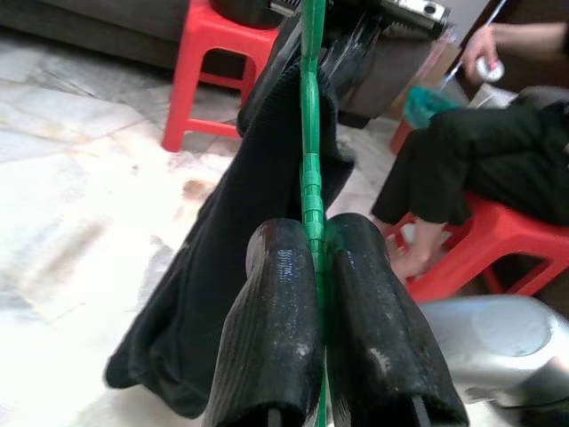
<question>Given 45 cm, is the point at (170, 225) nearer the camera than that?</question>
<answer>no</answer>
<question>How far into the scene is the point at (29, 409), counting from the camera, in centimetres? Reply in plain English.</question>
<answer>I'd say 68.0 cm.</answer>
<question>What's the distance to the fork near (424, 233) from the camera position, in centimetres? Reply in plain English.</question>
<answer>I'd need a view that shows the fork, and this one doesn't.</answer>
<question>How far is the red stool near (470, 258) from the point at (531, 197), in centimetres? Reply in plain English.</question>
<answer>I get 22.0 cm.</answer>
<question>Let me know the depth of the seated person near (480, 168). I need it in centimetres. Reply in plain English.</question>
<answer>I'd say 89.7 cm.</answer>
